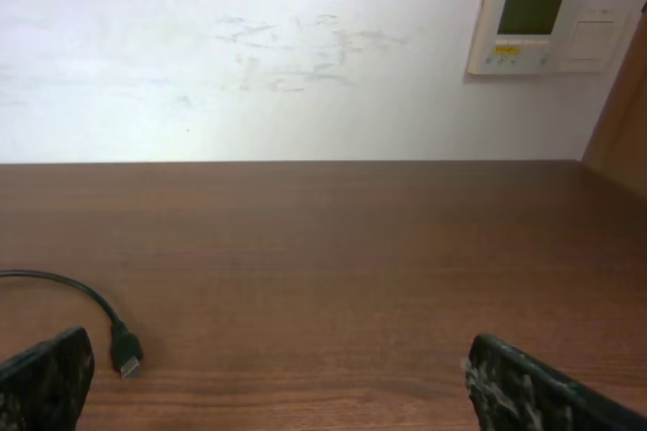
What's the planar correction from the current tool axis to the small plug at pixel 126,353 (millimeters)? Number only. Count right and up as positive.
-115, -141
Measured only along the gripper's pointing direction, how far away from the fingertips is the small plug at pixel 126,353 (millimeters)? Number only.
144
